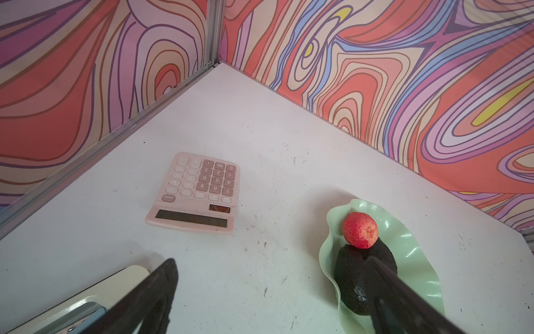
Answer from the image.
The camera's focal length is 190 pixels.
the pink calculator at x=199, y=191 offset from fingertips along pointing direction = 20 centimeters.
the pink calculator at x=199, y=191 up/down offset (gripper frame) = 9 centimeters down.
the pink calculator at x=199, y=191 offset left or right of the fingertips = 11 centimeters to the left.
